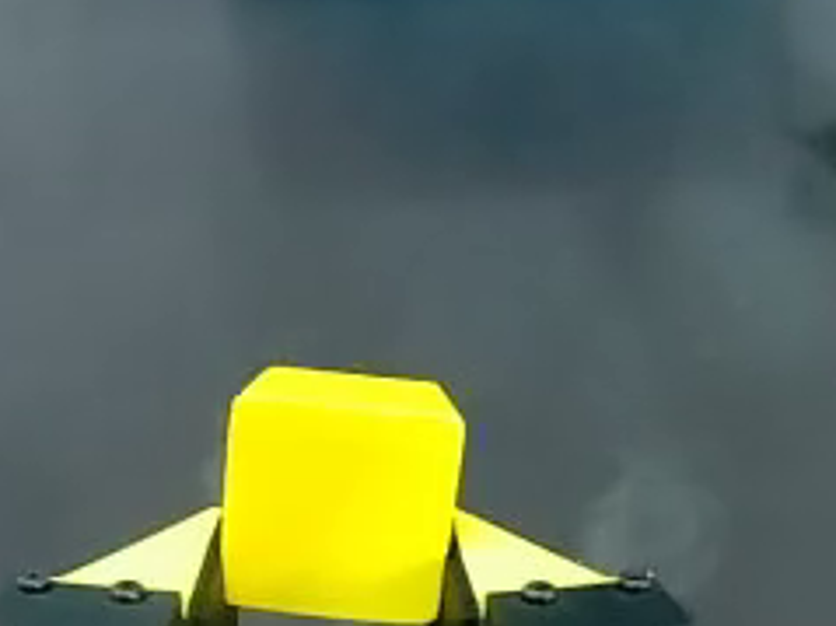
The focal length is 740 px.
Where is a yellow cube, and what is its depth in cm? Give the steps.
Position in the image: (341, 456)
Endpoints: (225, 481), (454, 510)
Apparent span = sqrt((454 - 225)**2 + (510 - 481)**2) = 231 px
Real span ~ 3.2 cm
Distance from the camera = focal length * real span / apparent span = 740 * 3.2 / 231 = 10.3 cm
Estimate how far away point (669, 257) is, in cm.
20.9
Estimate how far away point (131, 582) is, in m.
0.086
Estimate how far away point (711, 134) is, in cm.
21.1
